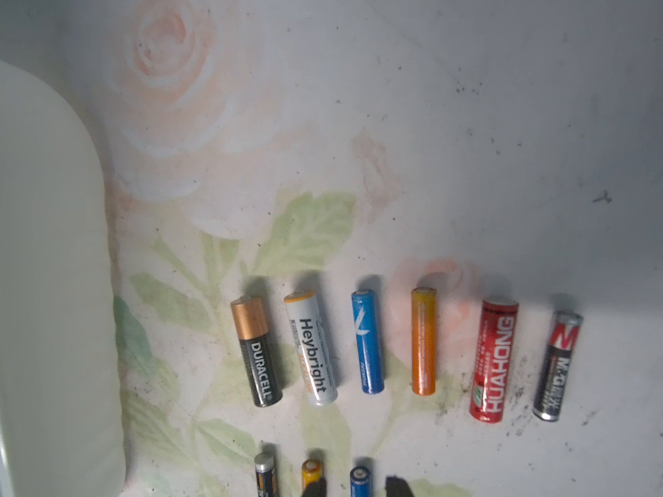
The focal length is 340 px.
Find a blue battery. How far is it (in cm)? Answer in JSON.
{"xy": [365, 309], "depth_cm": 14.3}
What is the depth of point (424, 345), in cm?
14.3
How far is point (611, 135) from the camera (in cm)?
12.0
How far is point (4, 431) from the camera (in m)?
0.120
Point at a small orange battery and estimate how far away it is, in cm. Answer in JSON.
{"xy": [425, 295], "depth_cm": 13.8}
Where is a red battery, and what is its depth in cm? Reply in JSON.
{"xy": [499, 309], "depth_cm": 13.1}
